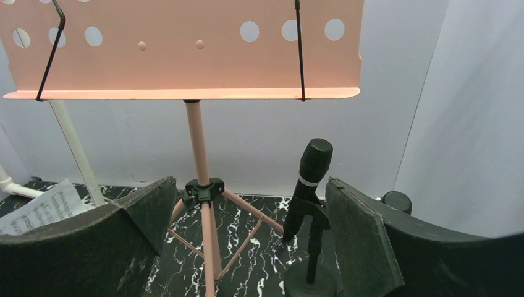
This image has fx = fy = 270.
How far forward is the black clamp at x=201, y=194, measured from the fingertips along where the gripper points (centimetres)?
13.2 centimetres

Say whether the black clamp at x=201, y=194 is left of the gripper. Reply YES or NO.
YES

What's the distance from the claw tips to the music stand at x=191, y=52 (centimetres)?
19.4 centimetres

